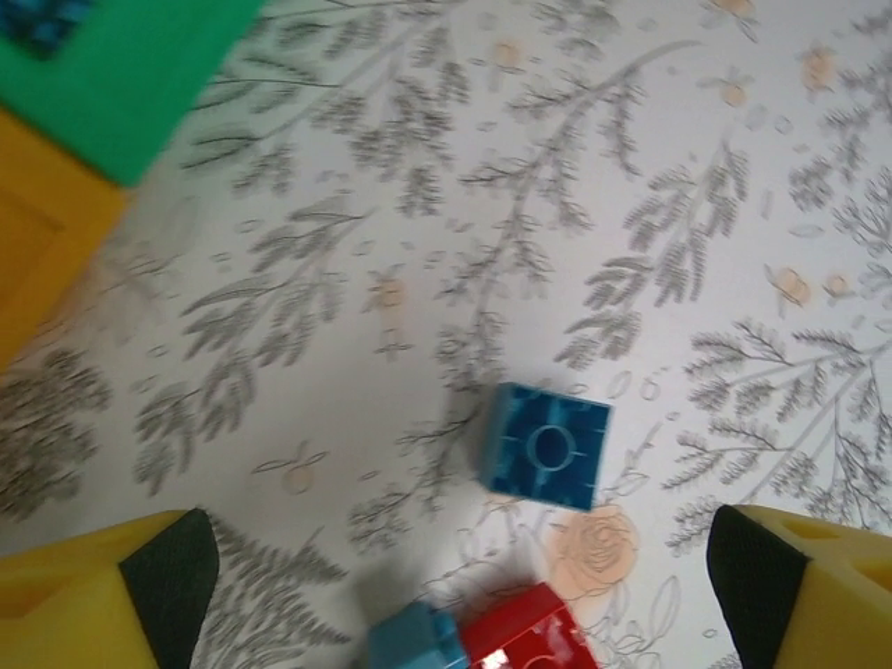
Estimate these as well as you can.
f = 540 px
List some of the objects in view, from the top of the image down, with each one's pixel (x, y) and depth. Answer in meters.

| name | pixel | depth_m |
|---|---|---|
| green box | [121, 82] | 0.135 |
| orange box | [55, 211] | 0.132 |
| blue cube block | [540, 445] | 0.158 |
| red toy block | [534, 629] | 0.152 |
| blue cube block | [420, 636] | 0.146 |

